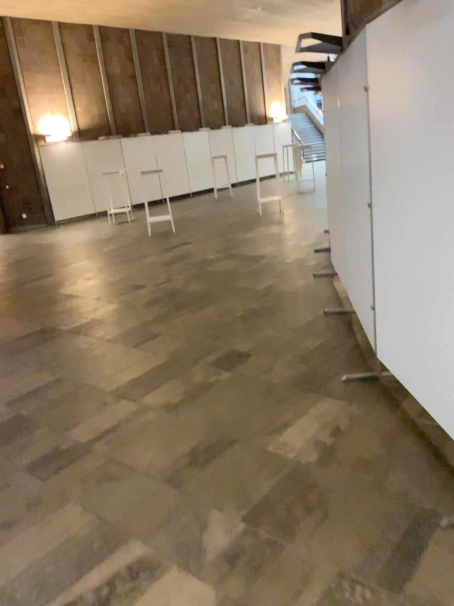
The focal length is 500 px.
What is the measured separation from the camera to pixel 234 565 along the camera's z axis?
6.03 feet

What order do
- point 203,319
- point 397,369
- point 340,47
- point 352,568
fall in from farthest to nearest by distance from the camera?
point 203,319
point 340,47
point 397,369
point 352,568

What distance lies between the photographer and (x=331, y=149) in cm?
370

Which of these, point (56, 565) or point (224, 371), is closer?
point (56, 565)

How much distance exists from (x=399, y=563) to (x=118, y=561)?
3.37 ft

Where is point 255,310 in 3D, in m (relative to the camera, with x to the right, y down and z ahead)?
(0.26, 0.12, 4.45)

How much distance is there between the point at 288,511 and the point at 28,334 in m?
3.17

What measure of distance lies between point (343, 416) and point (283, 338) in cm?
121

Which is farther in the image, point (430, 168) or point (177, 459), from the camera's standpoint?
point (177, 459)

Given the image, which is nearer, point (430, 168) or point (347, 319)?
point (430, 168)

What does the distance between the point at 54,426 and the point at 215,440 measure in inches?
40.6

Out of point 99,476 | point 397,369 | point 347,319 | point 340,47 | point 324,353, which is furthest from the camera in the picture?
point 347,319

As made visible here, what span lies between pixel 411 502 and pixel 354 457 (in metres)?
0.36

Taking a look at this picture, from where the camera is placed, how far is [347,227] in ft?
12.4

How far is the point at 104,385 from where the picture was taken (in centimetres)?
346

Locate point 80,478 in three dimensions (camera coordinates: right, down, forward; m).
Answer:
(-0.71, 0.88, 2.44)

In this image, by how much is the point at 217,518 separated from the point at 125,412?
1.16 m

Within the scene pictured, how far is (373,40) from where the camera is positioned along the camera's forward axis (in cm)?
238

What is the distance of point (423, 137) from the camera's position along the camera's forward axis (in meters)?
2.02

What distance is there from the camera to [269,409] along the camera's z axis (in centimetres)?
285

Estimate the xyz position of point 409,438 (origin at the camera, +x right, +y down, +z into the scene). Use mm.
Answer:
(904, 698, 2482)

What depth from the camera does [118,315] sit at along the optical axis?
4.64 m

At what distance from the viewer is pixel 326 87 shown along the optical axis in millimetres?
3635
